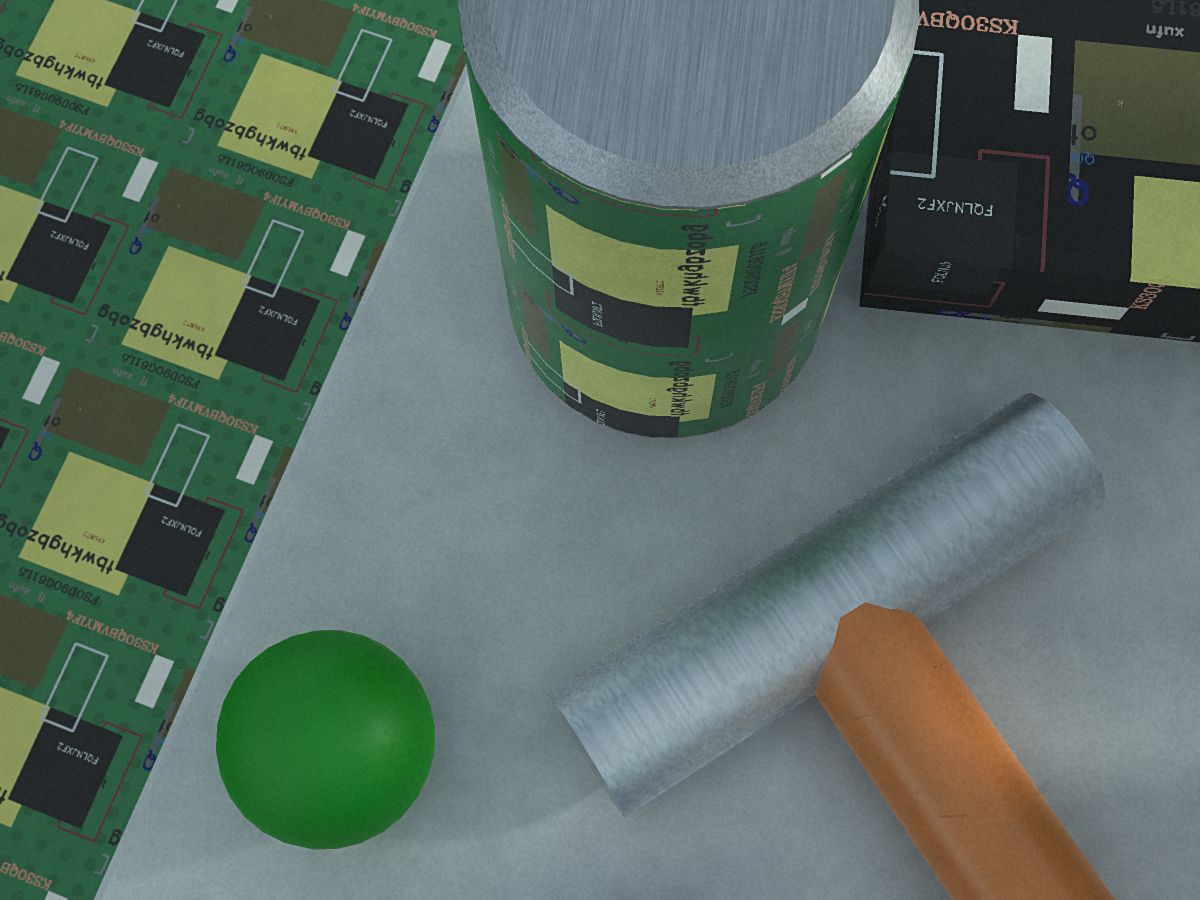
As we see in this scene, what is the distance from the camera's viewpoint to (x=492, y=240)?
0.36m

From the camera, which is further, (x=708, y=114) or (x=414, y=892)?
(x=414, y=892)

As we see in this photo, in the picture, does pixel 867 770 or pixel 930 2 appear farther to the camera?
pixel 930 2

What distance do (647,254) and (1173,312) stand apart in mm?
138

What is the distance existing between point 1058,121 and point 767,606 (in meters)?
0.11

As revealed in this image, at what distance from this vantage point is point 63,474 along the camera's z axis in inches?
50.46

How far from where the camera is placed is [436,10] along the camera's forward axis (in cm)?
138.7

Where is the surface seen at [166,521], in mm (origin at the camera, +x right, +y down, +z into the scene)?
(-326, 54, 1271)

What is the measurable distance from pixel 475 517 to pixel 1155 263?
142 millimetres

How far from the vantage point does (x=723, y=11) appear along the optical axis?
0.24m

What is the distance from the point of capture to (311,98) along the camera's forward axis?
1.37 metres

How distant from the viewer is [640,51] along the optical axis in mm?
235

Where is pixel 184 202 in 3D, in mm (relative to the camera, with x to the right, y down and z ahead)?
(-330, -197, 1342)

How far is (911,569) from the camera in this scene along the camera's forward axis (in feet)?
1.02

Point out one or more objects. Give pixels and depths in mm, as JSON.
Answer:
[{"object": "can", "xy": [678, 188], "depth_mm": 231}]

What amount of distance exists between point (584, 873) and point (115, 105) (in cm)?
117.0

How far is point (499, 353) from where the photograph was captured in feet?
1.16

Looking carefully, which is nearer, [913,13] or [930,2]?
[913,13]
